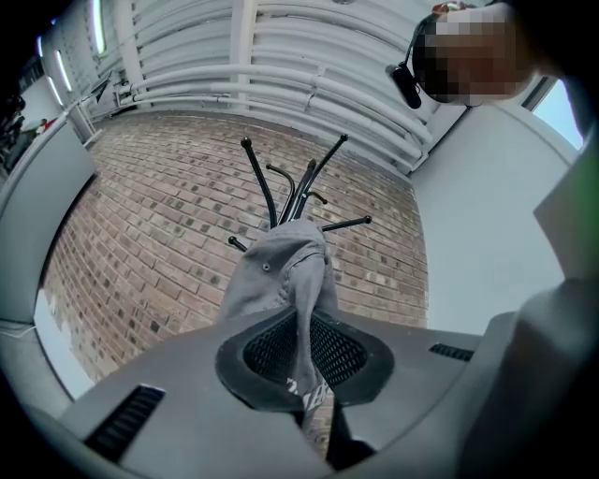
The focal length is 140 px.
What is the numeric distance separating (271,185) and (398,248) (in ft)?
2.730

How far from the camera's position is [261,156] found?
0.813 metres

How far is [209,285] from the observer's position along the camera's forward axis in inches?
18.71

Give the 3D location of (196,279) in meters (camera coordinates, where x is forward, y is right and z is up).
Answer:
(0.472, -0.401, -0.160)

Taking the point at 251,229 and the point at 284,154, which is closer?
the point at 251,229

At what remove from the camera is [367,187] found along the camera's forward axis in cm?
92.5

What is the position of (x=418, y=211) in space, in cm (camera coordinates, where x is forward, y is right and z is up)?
(100.3, 104.3, 23.1)

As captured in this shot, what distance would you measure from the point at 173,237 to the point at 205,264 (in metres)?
0.211

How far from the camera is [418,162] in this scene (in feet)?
3.050

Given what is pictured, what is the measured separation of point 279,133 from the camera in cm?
98.2

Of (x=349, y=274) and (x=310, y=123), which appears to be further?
(x=310, y=123)

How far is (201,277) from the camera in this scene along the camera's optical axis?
1.575ft

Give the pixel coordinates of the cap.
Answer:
(276, 282)

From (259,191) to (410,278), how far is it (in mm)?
991

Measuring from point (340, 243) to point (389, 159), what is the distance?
112.3 centimetres

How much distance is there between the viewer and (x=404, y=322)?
58.2 cm

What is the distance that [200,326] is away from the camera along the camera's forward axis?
41.0 centimetres

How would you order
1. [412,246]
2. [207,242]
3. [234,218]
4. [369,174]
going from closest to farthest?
[207,242] → [234,218] → [412,246] → [369,174]
